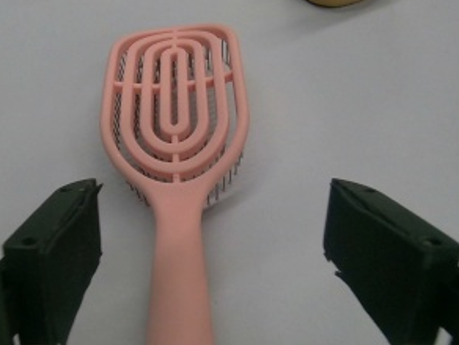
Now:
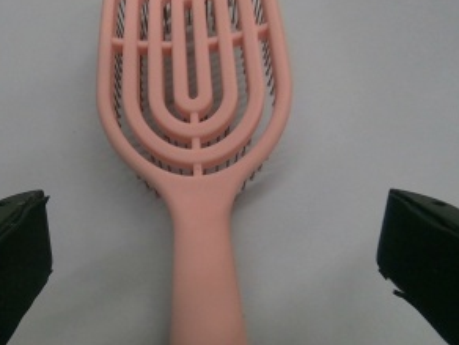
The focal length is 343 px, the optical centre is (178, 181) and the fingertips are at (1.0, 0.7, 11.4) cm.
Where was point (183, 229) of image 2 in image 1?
[164, 224]
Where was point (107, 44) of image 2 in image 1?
[110, 86]
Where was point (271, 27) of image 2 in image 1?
[234, 72]
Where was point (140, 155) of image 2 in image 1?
[133, 167]
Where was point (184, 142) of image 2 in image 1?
[167, 158]
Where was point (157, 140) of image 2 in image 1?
[146, 157]
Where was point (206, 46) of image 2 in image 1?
[186, 87]
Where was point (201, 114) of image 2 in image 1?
[180, 136]
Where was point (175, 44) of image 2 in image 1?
[162, 87]
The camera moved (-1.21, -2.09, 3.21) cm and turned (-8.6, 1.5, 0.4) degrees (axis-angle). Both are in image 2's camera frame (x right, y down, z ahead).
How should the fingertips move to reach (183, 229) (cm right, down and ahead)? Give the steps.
In image 1: (164, 224)
Lens distortion: small
With the camera's turn undone = (164, 224) rotated by (8.6, -1.5, -0.4) degrees = (155, 172)
Shift in y = 172 - 229 = -57 px
Pixels from centre = 172 - 181 = -9 px
Depth = (focal length · move down - pixels from centre · move ahead) / shift = (343 · (-2.09) - (-9) · 3.21) / (-57) = (-716.87 - (-28.89)) / (-57) = -687.98 / (-57) = 12.1 cm
Right of the camera = (x - centre x) · depth / focal length = (183 - 178) · 12.1 / 343 = 0.2 cm
Down from the camera = (y - centre y) · depth / focal length = (229 - 181) · 12.1 / 343 = 1.7 cm
From the fingertips = (right, down, depth) - fingertips = (0.2, 1.7, 12.1) - (1.0, 0.7, 11.4) = (-0.8, 1.0, 0.7) cm
If I closed now, would that point be between the fingertips? maybe
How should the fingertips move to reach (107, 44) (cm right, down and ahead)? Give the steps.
In image 1: (110, 86)
Lens distortion: small
With the camera's turn undone = (110, 86) rotated by (8.6, -1.5, -0.4) degrees = (96, 28)
Shift in y = 28 - 44 = -16 px
Pixels from centre = 28 - 181 = -153 px
Depth = (focal length · move down - pixels from centre · move ahead) / shift = (343 · (-2.09) - (-153) · 3.21) / (-16) = (-716.87 - (-491.13)) / (-16) = -225.74 / (-16) = 14.1 cm
Right of the camera = (x - centre x) · depth / focal length = (107 - 178) · 14.1 / 343 = -2.9 cm
Down from the camera = (y - centre y) · depth / focal length = (44 - 181) · 14.1 / 343 = -5.6 cm
From the fingertips = (right, down, depth) - fingertips = (-2.9, -5.6, 14.1) - (1.0, 0.7, 11.4) = (-3.9, -6.3, 2.7) cm
If I closed now, would that point be between the fingertips? no
